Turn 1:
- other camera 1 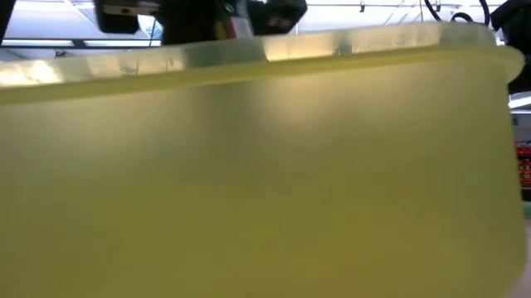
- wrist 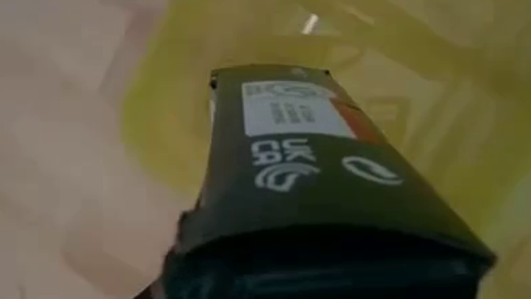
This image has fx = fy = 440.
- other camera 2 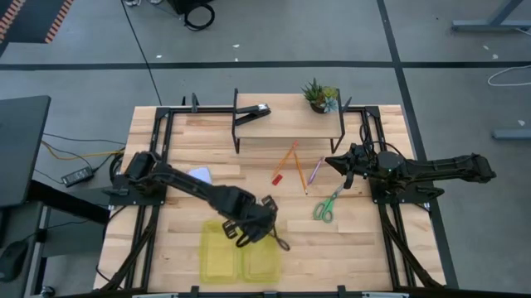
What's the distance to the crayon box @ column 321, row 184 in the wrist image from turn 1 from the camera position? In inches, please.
Roughly 2.4 inches
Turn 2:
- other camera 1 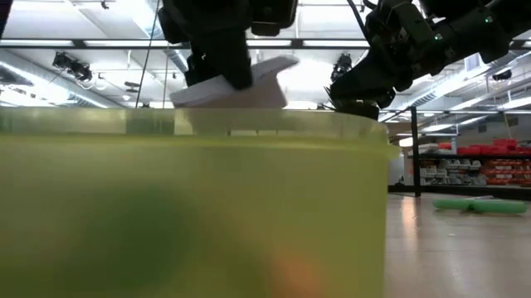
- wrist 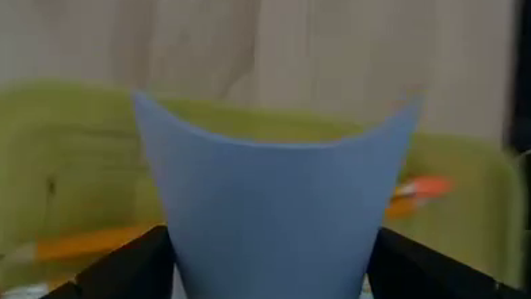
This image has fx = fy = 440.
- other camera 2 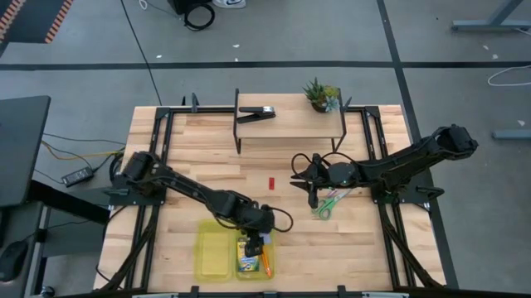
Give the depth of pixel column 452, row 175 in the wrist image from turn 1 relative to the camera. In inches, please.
Roughly 7.7 inches
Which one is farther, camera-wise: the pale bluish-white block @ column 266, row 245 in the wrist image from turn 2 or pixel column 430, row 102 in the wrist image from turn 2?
Pixel column 430, row 102 in the wrist image from turn 2
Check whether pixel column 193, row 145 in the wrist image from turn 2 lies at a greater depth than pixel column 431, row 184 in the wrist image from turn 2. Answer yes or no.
No
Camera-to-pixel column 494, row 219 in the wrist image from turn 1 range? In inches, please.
Roughly 7.6 inches
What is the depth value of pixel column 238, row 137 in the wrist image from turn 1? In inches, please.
Roughly 3.1 inches
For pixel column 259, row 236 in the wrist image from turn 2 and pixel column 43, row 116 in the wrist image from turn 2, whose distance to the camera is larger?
Pixel column 43, row 116 in the wrist image from turn 2
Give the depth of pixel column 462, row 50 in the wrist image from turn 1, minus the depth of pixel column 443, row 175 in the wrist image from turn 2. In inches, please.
-1.6 inches
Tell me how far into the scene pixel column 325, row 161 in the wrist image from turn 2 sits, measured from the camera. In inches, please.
Roughly 2.8 inches
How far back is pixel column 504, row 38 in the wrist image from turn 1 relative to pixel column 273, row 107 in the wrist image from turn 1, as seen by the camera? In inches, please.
Roughly 3.7 inches
